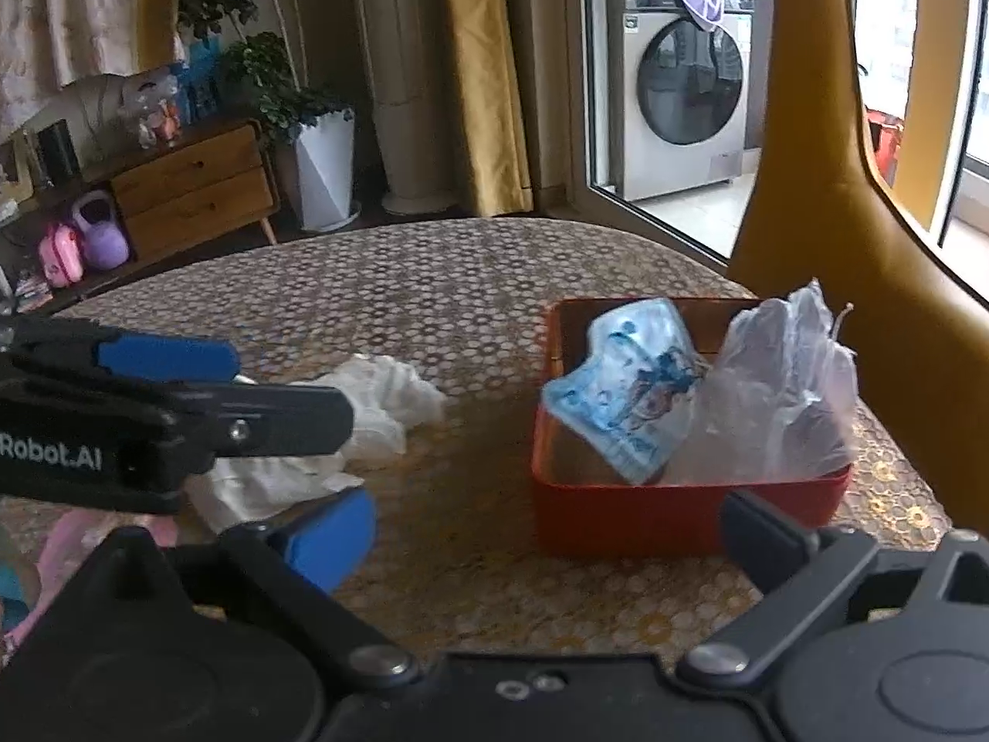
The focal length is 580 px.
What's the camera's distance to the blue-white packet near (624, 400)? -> 35.1 cm
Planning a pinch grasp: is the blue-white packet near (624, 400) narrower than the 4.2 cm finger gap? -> no
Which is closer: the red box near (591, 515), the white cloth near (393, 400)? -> the red box
